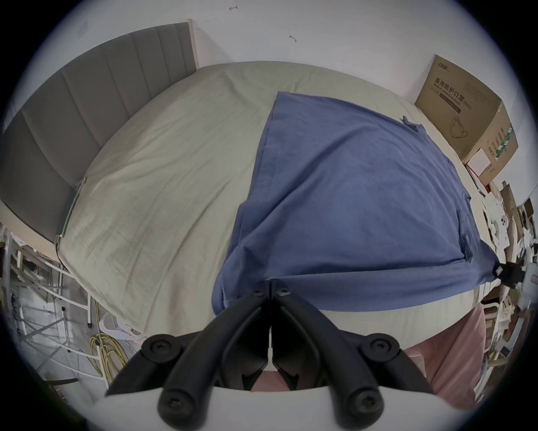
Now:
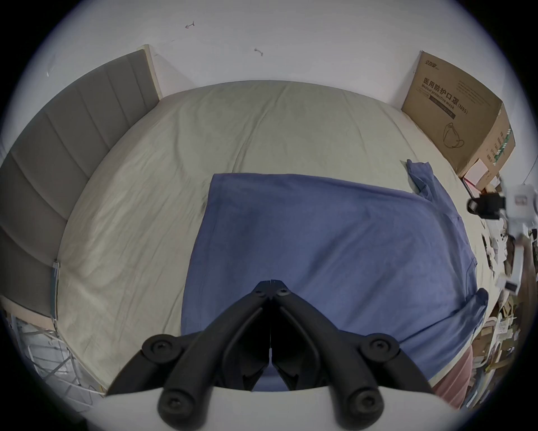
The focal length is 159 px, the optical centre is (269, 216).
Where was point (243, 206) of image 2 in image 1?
[299, 120]
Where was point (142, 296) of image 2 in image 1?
[204, 166]
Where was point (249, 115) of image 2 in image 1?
[291, 81]
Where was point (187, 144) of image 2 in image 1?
[243, 89]
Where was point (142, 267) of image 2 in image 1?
[207, 147]
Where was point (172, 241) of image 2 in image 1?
[241, 132]
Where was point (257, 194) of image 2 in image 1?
[308, 117]
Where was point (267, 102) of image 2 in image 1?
[303, 76]
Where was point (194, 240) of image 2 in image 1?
[262, 132]
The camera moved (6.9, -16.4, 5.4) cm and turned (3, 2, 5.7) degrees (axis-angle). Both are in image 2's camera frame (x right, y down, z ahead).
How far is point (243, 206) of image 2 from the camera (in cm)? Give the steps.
In image 1: (299, 120)
Lens distortion: too large to triangulate
Depth ≈ 23.3 cm
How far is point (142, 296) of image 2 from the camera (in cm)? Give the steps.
In image 1: (204, 166)
Lens distortion: too large to triangulate
Depth ≈ 15.9 cm
